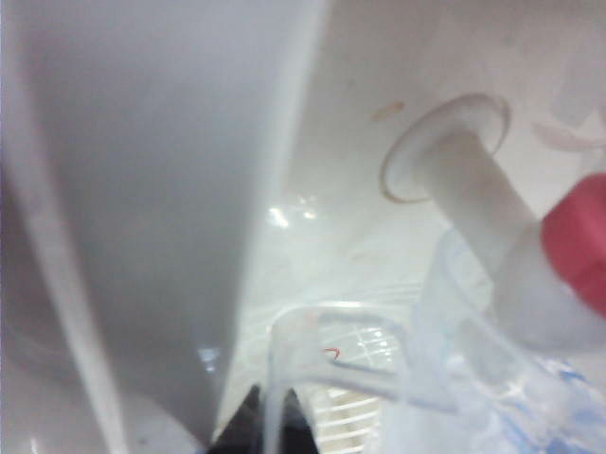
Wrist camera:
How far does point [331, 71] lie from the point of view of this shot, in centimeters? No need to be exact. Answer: 8
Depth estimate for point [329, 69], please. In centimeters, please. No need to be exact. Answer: 7
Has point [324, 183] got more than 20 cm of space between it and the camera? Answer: no
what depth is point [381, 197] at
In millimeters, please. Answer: 106
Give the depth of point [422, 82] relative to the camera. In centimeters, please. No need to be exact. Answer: 8
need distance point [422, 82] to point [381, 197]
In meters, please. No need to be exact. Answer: 0.03
